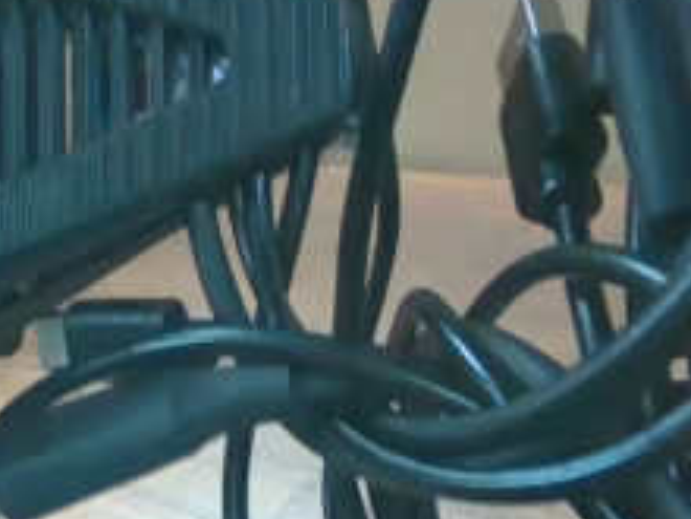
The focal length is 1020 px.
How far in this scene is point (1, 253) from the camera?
0.12 meters

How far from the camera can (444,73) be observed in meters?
0.75

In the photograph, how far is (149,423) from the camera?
0.11 meters

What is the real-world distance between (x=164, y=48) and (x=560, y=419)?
0.06 meters

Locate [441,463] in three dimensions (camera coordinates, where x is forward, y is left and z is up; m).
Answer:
(0.111, -0.010, -0.022)

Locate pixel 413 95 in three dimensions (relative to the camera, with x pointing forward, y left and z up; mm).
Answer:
(776, -45, 117)

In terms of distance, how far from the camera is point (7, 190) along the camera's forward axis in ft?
0.40

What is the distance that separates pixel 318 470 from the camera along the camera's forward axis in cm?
58.3

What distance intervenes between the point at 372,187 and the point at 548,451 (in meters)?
0.04

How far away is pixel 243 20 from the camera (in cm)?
12.6

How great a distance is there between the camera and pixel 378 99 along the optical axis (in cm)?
13.1

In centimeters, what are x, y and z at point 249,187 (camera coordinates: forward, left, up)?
(13.0, 1.2, 0.9)

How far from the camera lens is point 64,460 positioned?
0.11 m

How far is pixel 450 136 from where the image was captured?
2.558ft
